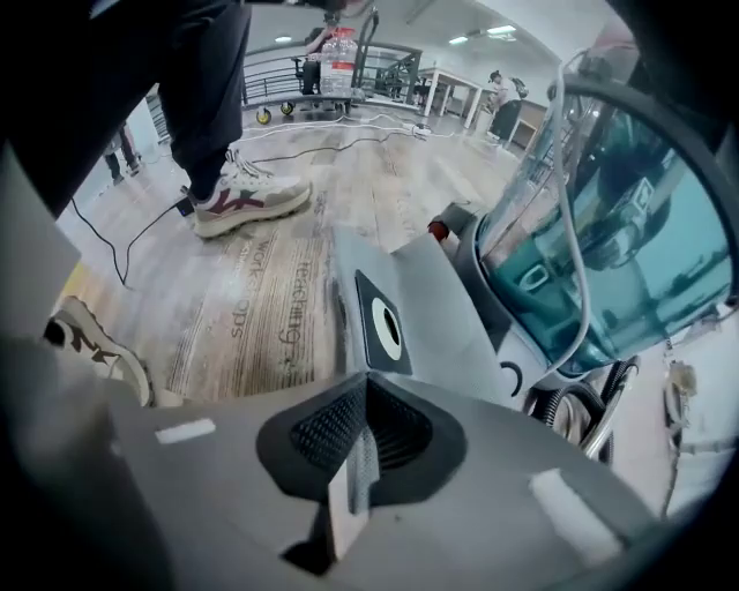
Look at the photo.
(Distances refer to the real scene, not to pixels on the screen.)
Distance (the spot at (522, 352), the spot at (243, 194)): 0.497 m
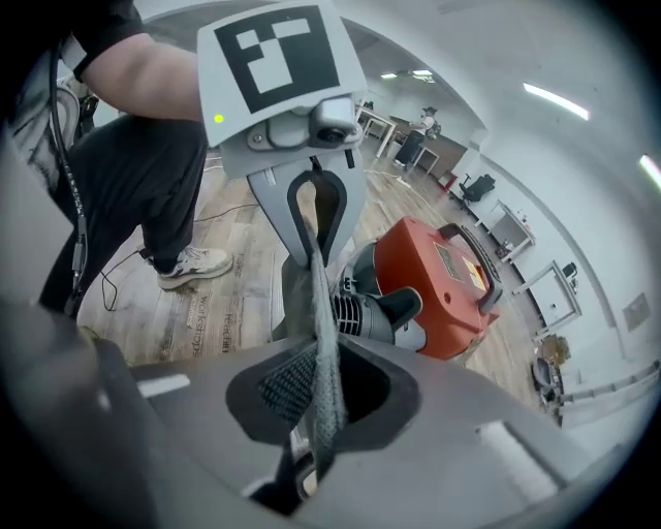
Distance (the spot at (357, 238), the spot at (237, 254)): 0.631 m
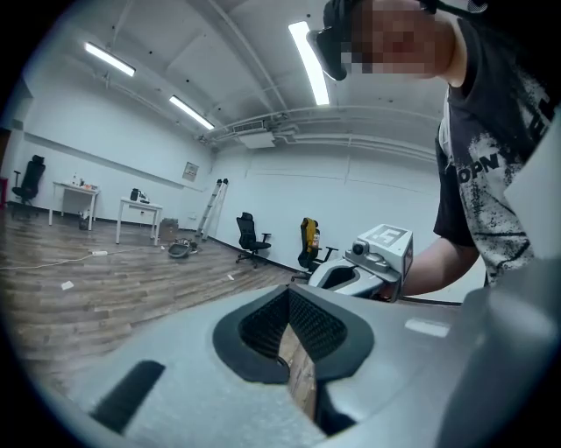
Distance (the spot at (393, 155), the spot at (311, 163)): 1.888 m
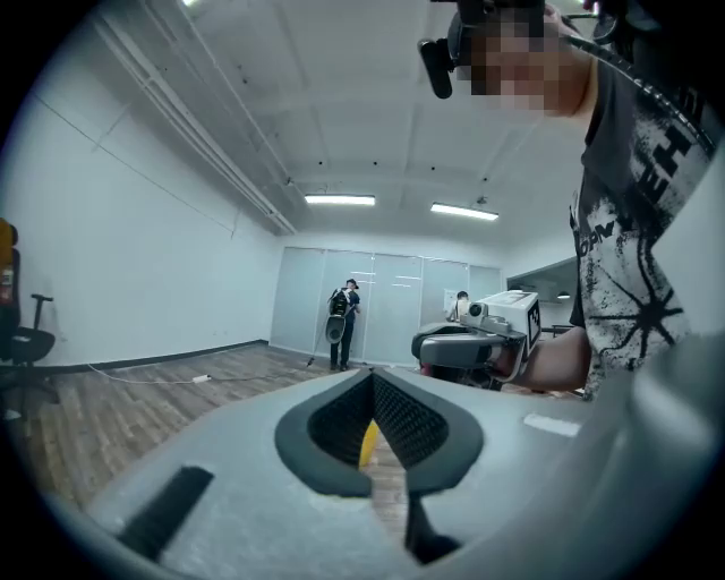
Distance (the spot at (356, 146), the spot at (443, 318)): 3.977 m
